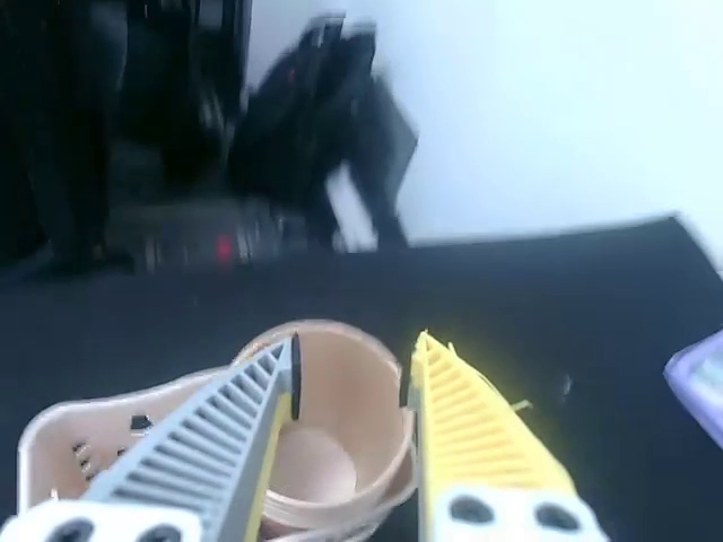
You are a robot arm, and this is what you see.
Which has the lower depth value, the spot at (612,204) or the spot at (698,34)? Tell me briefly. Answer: The spot at (698,34) is the nearer one.
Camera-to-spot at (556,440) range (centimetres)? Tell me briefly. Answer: About 42.7 cm from the camera.
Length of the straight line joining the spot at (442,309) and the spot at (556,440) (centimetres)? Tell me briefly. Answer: My estimate is 14.6 cm.
